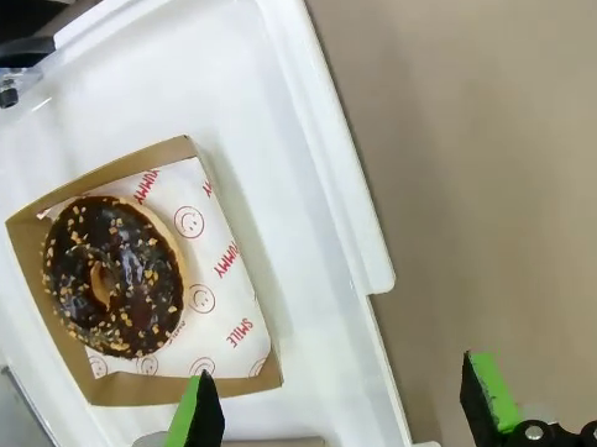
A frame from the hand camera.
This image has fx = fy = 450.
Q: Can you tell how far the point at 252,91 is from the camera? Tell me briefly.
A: Around 20.1cm.
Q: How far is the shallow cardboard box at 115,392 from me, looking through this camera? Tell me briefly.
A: Depth: 24.3cm.
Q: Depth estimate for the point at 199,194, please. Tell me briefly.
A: Close to 21.5cm.
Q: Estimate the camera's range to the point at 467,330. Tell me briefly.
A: 22.8cm, roughly.
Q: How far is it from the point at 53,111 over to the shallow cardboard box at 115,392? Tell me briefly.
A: Roughly 16.7cm.
